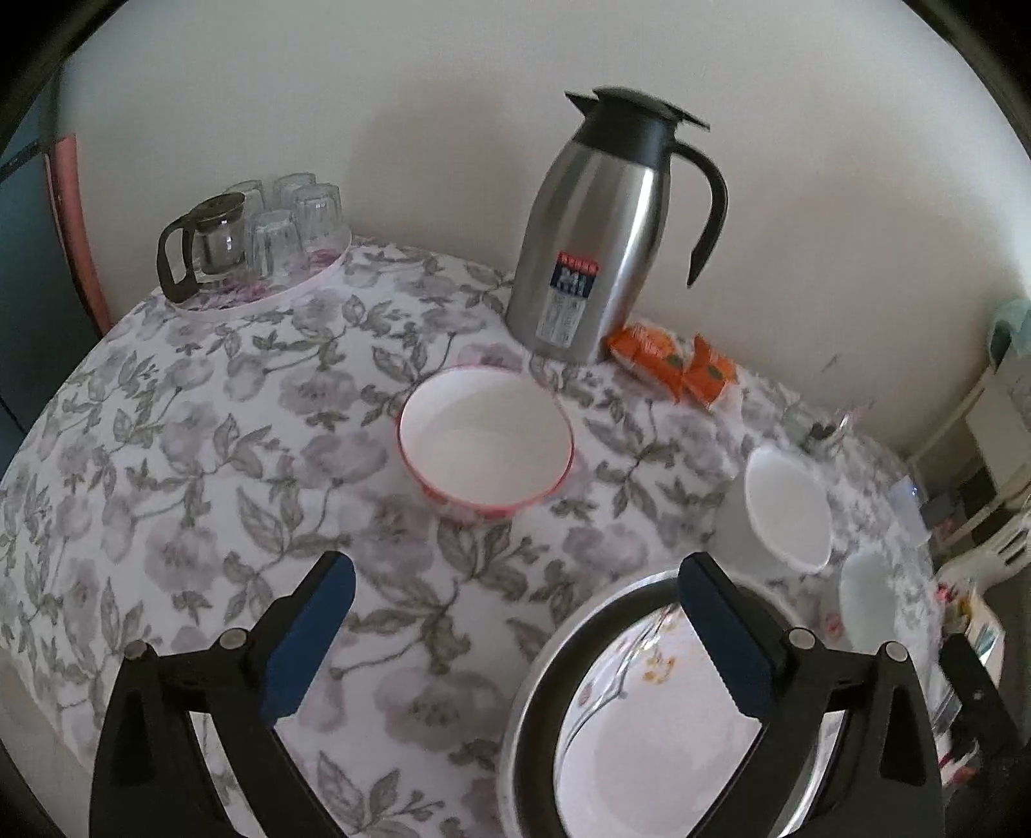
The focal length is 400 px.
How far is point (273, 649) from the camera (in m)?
0.06
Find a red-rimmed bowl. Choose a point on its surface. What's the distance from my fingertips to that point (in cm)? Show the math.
Where the fingertips would meet: at (513, 546), depth ≈ 13.1 cm
Red-rimmed bowl: at (484, 440), depth ≈ 31.5 cm
Forward = object depth − fingertip depth = 31.5 − 13.1 = 18.4 cm
Right of the fingertips ≈ -2.3 cm
Down from the fingertips ≈ -3.7 cm
Total distance = √(forward² + right² + down²) = √(18.4² + (-2.3)² + (-3.7)²) = 18.9 cm
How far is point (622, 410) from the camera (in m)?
0.37
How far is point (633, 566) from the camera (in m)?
0.28
